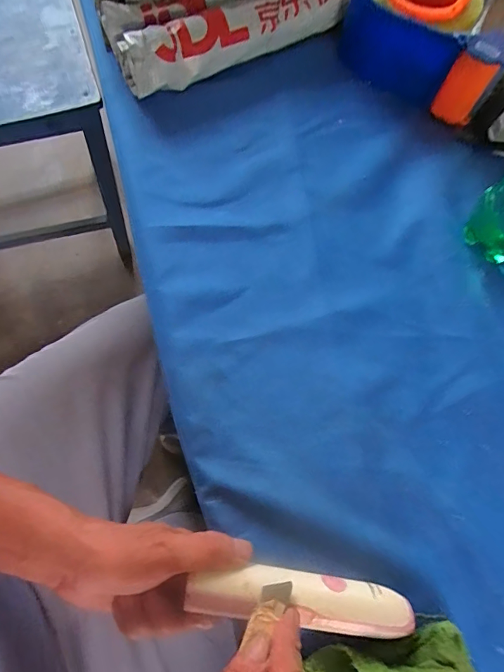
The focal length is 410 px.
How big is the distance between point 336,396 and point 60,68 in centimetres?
72.7

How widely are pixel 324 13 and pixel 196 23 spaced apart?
131 mm

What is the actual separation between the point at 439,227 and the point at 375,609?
12.24 inches

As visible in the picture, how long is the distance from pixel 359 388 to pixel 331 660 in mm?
187

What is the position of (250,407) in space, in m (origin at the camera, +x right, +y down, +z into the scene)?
(-0.003, 0.058, 0.324)

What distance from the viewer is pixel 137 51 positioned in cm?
39.2

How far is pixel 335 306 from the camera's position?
1.174ft

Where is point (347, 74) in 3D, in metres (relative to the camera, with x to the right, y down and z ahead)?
(0.092, -0.262, 0.458)

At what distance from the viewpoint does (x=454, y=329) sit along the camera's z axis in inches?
14.12

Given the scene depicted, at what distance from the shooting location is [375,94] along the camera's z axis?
1.471 feet

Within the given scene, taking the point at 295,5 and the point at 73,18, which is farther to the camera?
the point at 73,18

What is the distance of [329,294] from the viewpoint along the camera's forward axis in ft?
1.185

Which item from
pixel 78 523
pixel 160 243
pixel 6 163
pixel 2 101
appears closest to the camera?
pixel 78 523

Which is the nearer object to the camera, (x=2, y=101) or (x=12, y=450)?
(x=12, y=450)

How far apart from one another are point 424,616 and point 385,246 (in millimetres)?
285

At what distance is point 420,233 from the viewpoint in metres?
0.394

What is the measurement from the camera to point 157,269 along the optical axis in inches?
14.08

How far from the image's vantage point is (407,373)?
1.135 ft

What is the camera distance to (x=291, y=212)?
0.387 m

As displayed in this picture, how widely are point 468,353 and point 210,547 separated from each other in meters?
0.248

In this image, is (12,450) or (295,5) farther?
(295,5)

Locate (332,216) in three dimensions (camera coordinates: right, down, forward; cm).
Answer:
(6.9, -10.5, 39.4)

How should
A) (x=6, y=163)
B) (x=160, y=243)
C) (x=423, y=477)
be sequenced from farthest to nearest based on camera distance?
(x=6, y=163)
(x=160, y=243)
(x=423, y=477)
